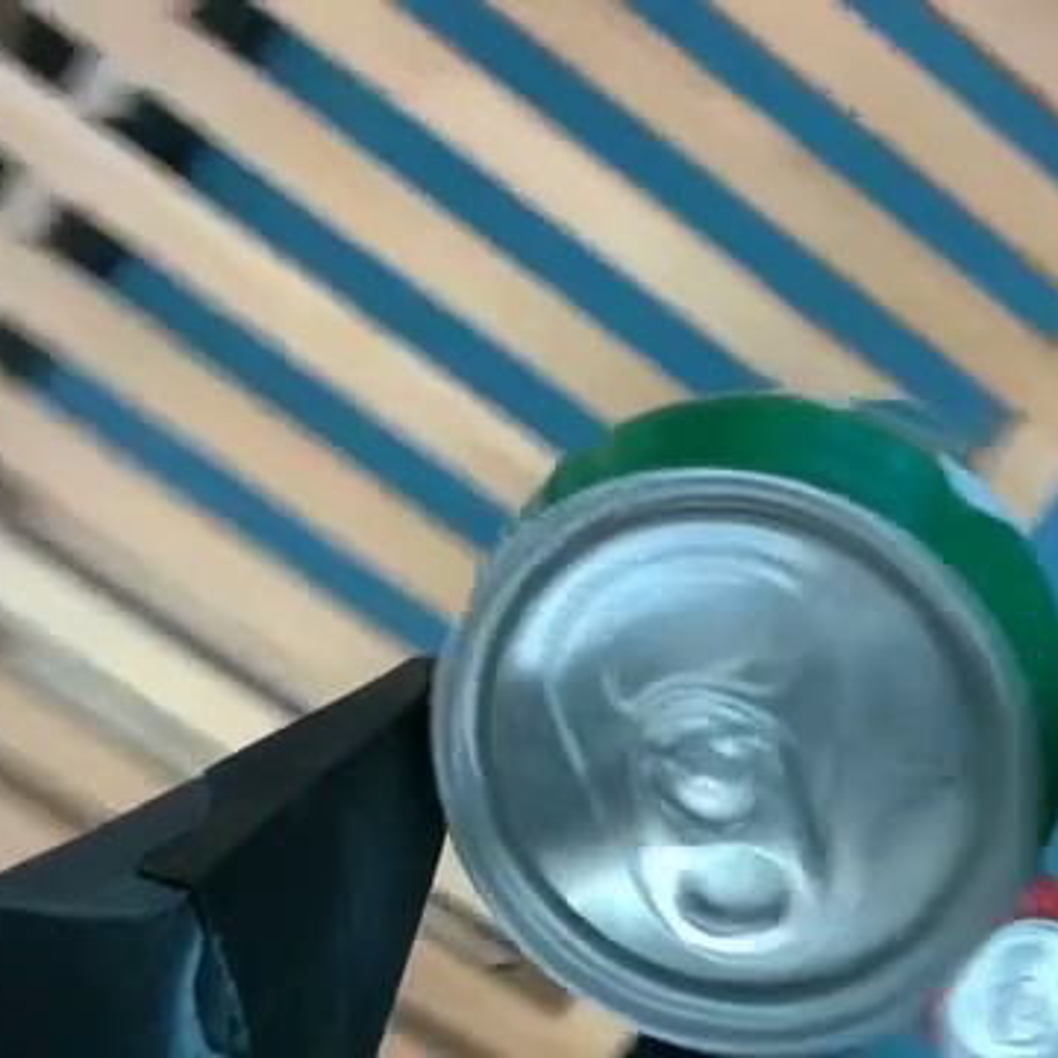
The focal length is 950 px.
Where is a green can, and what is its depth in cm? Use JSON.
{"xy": [756, 680], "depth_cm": 8.3}
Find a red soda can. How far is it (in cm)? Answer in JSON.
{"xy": [1030, 1003], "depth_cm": 28.6}
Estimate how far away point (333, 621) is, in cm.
20.0
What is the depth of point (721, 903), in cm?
8.5
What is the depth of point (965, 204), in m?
0.20
